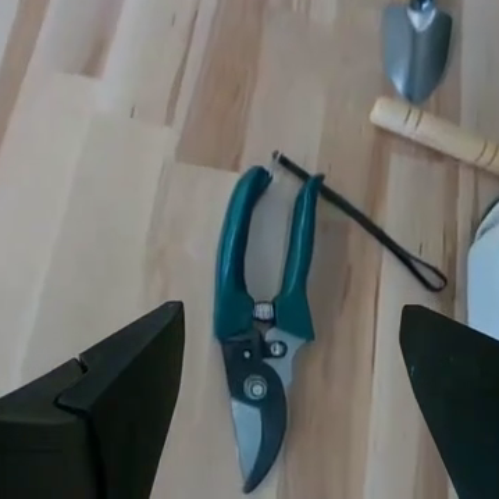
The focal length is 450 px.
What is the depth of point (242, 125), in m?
0.271
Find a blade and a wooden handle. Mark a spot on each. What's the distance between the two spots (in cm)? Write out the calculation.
Blade: at (416, 31), depth ~ 29.7 cm
Wooden handle: at (395, 116), depth ~ 26.7 cm
Offset in the image plane ~ 7.0 cm
Depth offset = 29.7 - 26.7 = 3.0 cm
Straight-line distance = sqrt(offset in the image plane**2 + depth offset**2) = sqrt(7.0**2 + 3.0**2) = 7.6 cm
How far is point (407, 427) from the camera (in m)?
0.235
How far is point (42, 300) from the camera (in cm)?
23.4
